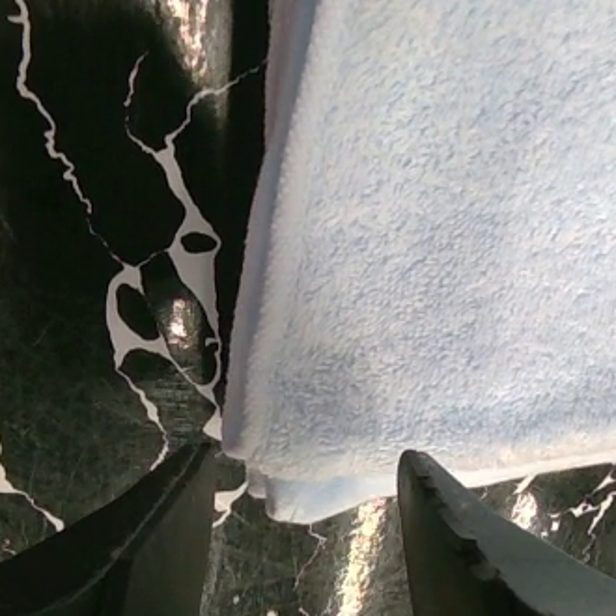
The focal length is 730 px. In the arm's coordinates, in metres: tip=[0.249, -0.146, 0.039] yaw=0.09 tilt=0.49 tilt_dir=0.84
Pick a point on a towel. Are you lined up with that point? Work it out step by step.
Towel: at (579, 219)
Spot straight below the gripper: (285, 436)
Offset right in the image: about 0.070 m
Offset up in the image: about 0.041 m
Image right, in the arm's axes = (cos(yaw), sin(yaw)) = (cos(0.09), sin(0.09)) = (0.996, 0.090)
Image up, in the arm's axes = (-sin(yaw), cos(yaw)) = (-0.090, 0.996)
Move = offset right * image right + offset up * image up = 0.070 * (0.996, 0.090) + 0.041 * (-0.090, 0.996) = (0.066, 0.047) m
Goal = tip + move = (0.249, -0.146) + (0.066, 0.047) = (0.315, -0.099) m
Length of the move = sqrt(0.066^2 + 0.047^2) = 0.081 m
Lined up (within 0.02 m)? 0.081 >= 0.02, so no
